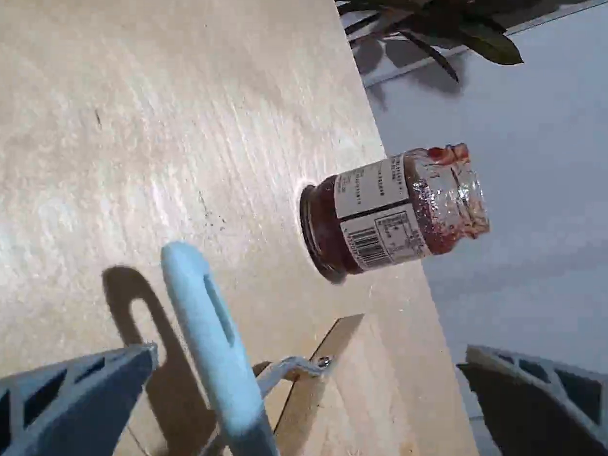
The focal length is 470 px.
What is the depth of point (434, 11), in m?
1.359
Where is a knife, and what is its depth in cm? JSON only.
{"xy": [202, 315], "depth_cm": 11.8}
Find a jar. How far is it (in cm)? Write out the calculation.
Position in the image: (409, 205)
Edge pixels: (379, 161), (405, 260)
Span in the image = sqrt((405 - 379)^2 + (260 - 161)^2) = 102 px
True span ≈ 5.3 cm
Distance from the camera = focal length * true span / span in the image = 470 * 5.3 / 102 = 24.4 cm
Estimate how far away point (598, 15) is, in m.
1.460
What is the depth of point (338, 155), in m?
0.342
